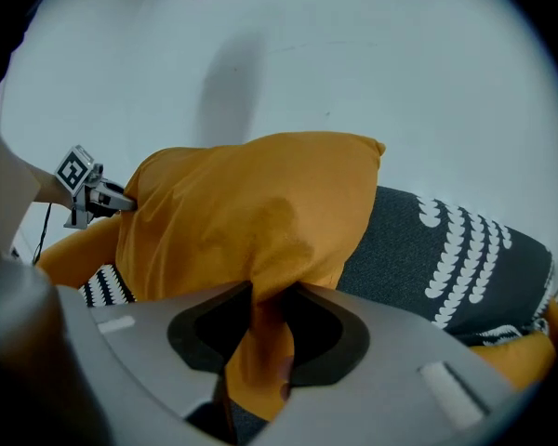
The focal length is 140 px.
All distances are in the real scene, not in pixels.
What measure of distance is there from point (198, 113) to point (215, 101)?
79 mm

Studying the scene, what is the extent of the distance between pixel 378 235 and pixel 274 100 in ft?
1.07

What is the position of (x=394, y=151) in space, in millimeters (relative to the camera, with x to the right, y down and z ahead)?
(210, -124, 196)

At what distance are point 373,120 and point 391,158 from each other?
7.5cm

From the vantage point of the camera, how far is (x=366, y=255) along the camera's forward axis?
0.691 feet

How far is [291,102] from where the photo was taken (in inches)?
8.97

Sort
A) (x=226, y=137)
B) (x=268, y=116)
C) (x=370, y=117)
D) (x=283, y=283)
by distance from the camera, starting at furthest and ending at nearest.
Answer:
(x=226, y=137) > (x=268, y=116) > (x=370, y=117) > (x=283, y=283)

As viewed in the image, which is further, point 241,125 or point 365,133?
point 241,125

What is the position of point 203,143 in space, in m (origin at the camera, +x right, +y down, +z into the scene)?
(-0.229, -0.241, 0.355)

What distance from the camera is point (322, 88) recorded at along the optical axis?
195 mm

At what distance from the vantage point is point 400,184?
213 millimetres

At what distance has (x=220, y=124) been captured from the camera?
0.31m

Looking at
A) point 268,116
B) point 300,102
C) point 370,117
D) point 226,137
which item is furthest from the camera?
point 226,137

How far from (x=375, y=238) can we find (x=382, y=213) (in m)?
0.04

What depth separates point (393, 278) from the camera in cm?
19.5

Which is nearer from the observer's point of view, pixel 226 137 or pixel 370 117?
pixel 370 117

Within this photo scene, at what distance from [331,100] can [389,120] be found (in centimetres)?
11.1

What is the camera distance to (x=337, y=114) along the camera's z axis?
0.686ft

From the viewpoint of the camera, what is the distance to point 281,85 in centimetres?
21.7

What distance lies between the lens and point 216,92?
269mm

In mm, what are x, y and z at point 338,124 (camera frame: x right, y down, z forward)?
(114, -180, 216)

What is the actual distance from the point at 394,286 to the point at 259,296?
0.808 ft
